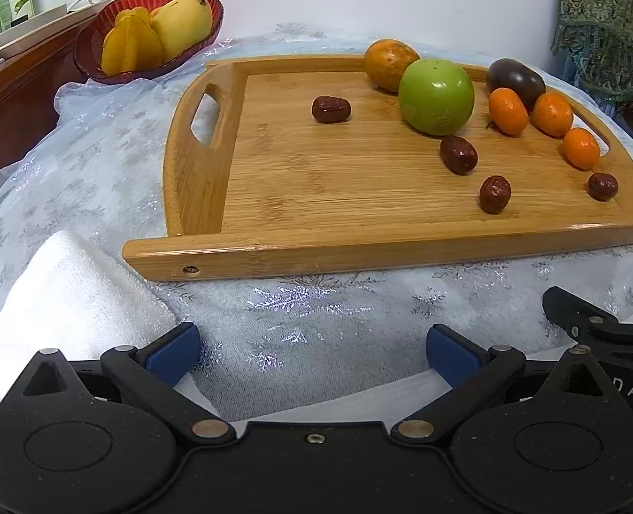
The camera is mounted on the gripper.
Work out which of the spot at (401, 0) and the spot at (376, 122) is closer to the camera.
the spot at (376, 122)
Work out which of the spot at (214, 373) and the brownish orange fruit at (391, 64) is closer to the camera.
the spot at (214, 373)
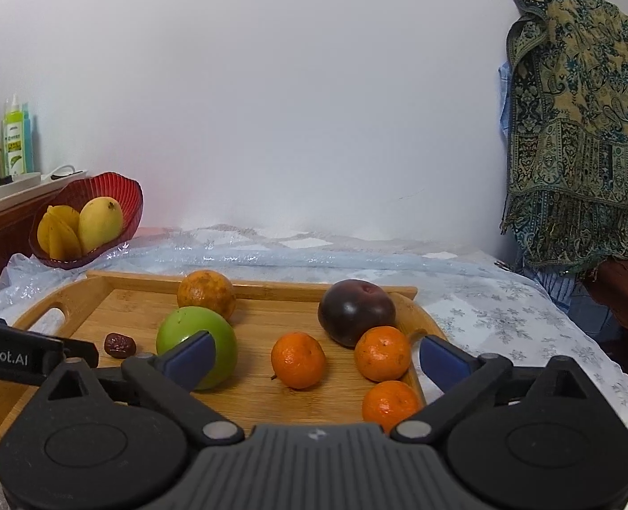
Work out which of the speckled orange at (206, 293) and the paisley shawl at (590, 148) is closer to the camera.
the speckled orange
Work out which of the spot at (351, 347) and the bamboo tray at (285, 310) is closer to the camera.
the spot at (351, 347)
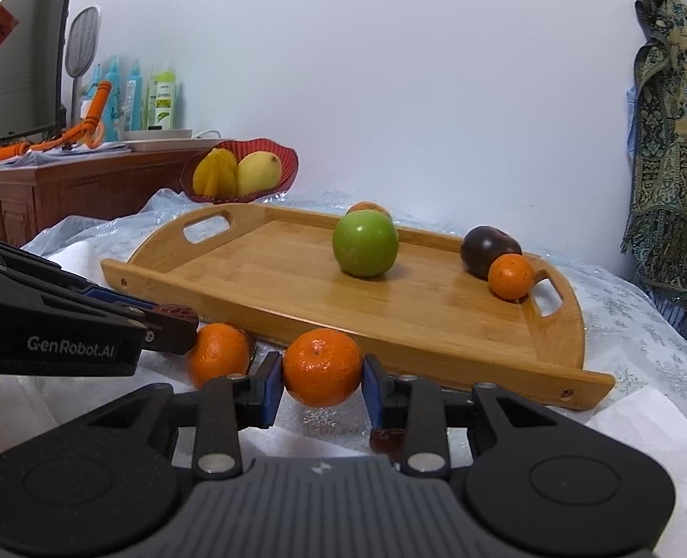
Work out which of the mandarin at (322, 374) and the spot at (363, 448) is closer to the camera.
the mandarin at (322, 374)
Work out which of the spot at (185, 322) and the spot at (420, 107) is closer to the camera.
the spot at (185, 322)
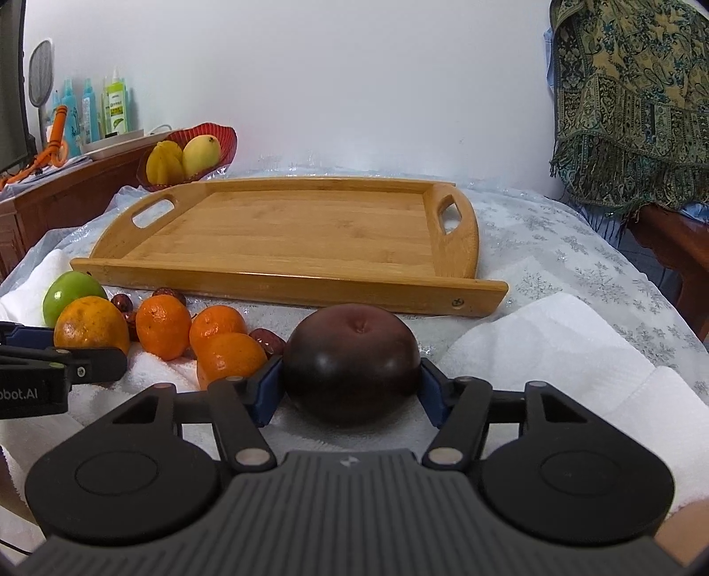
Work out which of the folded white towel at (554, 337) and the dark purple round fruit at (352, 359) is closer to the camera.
the dark purple round fruit
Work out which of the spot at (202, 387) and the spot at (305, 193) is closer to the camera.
the spot at (202, 387)
